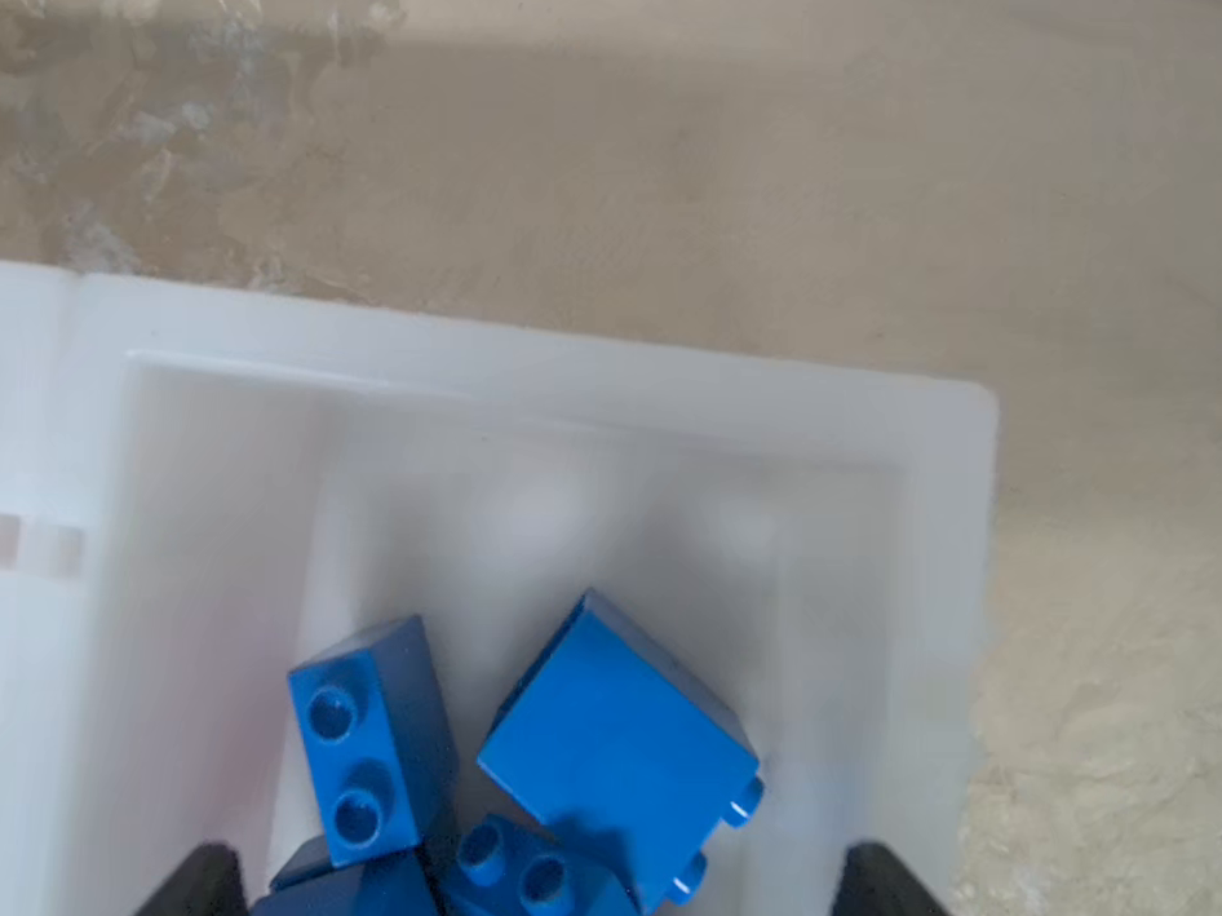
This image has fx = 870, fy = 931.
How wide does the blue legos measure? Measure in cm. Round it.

around 4 cm

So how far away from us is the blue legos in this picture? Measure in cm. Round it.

around 15 cm

